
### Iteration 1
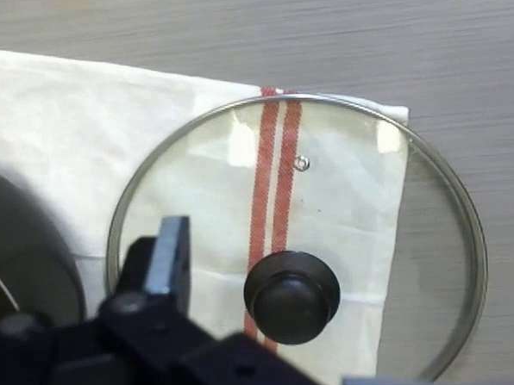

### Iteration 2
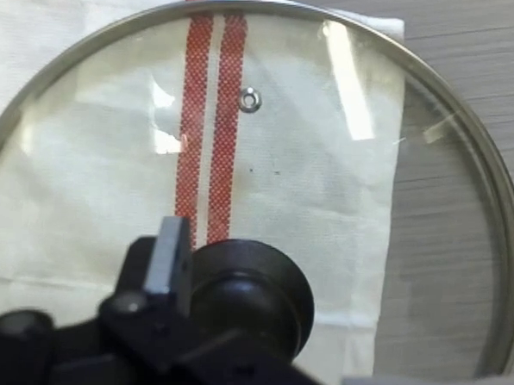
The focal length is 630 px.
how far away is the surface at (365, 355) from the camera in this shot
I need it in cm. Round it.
29

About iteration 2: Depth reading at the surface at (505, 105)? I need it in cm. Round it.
27

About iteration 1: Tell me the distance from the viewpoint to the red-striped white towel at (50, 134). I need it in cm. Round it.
41

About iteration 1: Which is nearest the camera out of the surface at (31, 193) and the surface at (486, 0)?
surface at (486, 0)

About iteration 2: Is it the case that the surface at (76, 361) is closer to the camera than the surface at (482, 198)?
Yep.

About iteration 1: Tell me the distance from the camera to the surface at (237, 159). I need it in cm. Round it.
41

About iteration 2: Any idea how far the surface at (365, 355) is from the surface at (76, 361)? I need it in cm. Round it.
20

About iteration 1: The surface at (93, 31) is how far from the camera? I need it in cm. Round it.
39

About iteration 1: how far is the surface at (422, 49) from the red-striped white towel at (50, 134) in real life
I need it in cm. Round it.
24

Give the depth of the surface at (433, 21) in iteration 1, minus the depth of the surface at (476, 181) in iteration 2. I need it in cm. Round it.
10

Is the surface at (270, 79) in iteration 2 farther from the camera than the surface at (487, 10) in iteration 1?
Nope.

